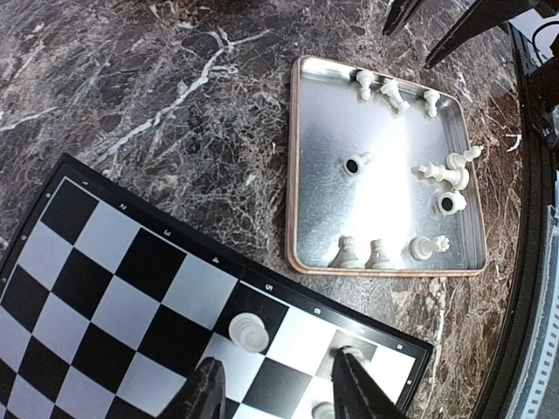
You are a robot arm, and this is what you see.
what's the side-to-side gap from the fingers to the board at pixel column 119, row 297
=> Probably 3.4 inches left.
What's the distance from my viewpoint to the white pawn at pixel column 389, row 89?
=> 8.9 inches from the camera.
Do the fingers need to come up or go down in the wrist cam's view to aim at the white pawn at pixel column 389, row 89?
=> In the picture, up.
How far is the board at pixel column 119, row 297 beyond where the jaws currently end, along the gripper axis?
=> Approximately 2.0 inches.
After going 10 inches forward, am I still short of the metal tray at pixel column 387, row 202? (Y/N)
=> N.
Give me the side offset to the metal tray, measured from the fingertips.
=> Estimate: 3.2 inches right.
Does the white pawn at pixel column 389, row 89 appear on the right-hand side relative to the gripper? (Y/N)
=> Y.
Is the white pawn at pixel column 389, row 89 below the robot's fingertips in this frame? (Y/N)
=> N.
